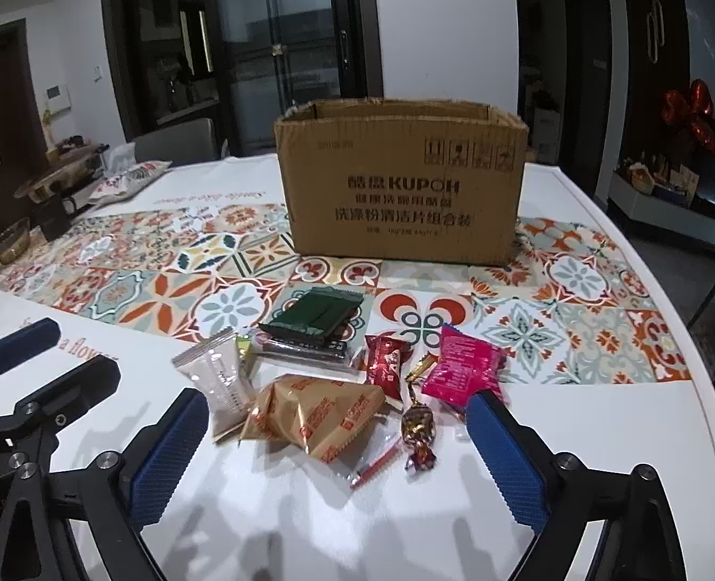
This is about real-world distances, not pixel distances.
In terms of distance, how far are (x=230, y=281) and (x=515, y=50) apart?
145.2 cm

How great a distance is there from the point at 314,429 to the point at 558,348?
0.706 feet

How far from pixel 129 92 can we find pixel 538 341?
2.288m

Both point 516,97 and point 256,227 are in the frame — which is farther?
point 516,97

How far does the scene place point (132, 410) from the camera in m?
0.213

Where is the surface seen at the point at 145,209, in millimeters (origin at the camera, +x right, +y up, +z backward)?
(-431, 168, -560)

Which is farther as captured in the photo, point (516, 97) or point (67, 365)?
point (516, 97)

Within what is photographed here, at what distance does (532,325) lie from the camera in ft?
0.876

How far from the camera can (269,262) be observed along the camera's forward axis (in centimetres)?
36.3

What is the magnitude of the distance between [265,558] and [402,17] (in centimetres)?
157.2

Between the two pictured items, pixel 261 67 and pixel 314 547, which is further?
pixel 261 67

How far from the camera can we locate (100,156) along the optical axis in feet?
2.183

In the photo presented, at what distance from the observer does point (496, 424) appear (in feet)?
0.298

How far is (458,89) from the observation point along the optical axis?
1177 millimetres

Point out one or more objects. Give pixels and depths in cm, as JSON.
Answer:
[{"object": "cardboard box", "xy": [402, 183], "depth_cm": 29.0}]

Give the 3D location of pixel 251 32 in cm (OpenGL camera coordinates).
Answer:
(-50.1, 128.6, -120.5)

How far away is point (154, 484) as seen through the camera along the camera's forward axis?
0.064 metres

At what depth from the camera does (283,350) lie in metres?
0.245
